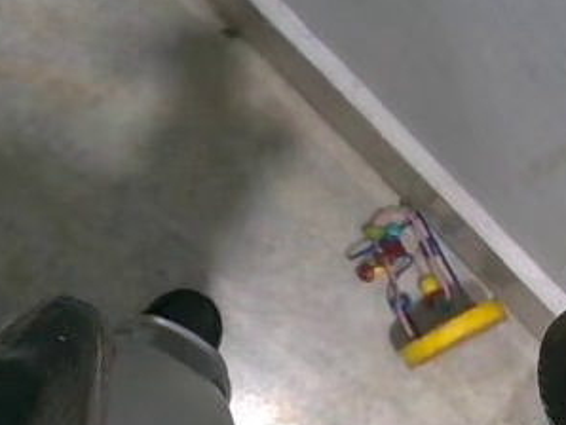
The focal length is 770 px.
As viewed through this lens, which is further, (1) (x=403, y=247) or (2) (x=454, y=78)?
(1) (x=403, y=247)

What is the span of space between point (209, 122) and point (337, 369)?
8.97 inches

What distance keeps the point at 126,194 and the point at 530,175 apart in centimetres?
33.3

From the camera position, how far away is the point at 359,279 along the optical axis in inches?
24.55

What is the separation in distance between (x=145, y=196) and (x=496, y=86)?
33.4 centimetres

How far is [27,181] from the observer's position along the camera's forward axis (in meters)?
0.631

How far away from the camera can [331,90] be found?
1.804 feet

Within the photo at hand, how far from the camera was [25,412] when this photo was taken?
68 millimetres

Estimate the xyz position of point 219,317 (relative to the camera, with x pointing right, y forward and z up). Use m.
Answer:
(-0.052, 0.623, -0.086)

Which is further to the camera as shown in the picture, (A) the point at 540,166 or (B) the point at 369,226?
(B) the point at 369,226

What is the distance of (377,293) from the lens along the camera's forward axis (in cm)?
62.5

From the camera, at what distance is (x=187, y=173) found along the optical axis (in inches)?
25.14

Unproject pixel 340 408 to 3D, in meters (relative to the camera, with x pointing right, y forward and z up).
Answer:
(0.047, 0.618, -0.160)

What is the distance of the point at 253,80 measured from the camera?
645mm

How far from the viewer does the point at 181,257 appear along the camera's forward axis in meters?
0.633

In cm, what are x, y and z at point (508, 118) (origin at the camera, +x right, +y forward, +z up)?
(11.5, 40.4, 4.8)

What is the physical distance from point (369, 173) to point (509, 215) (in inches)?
5.75

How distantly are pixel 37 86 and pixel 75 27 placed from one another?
5.8 cm

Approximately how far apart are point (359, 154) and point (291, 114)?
0.213ft

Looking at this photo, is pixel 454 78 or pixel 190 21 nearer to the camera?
pixel 454 78

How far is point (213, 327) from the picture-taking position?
61.3cm
